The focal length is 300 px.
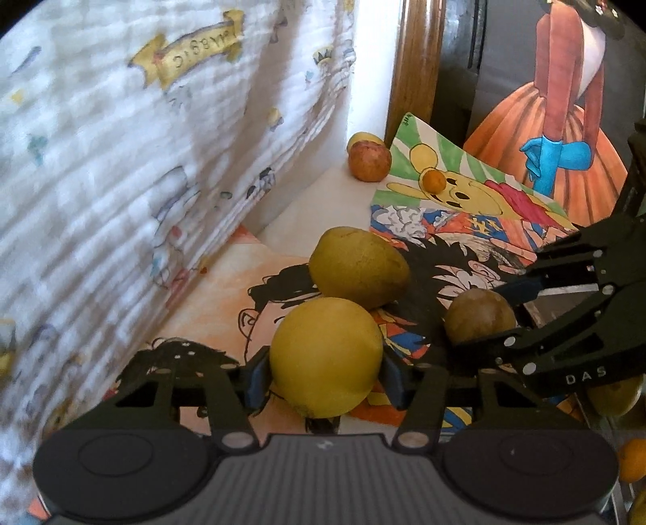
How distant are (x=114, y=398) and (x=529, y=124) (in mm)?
882

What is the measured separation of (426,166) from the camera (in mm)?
459

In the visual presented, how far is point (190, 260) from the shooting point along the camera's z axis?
158 mm

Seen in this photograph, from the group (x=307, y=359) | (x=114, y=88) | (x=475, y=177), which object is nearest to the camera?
(x=114, y=88)

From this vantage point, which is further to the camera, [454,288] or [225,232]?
[454,288]

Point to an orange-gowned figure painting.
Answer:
[565, 121]

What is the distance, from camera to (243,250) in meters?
0.234

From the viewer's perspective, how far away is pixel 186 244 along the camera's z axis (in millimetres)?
144

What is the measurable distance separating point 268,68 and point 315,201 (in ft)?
0.614

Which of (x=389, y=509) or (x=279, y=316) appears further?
(x=279, y=316)

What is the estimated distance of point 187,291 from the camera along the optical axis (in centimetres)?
19.0

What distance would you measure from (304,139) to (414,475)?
0.274 metres

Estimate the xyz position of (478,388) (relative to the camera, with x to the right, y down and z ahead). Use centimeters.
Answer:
(5.0, 3.5, 8.4)

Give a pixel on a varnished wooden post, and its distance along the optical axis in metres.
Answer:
(416,69), 0.393 metres

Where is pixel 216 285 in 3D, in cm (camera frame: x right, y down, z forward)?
(-7.8, 0.3, 20.5)

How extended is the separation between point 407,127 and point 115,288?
0.490 meters

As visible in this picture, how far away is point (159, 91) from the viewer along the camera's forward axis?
0.276ft

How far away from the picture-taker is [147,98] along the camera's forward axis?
8.1 cm

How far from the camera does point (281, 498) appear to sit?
0.041 m
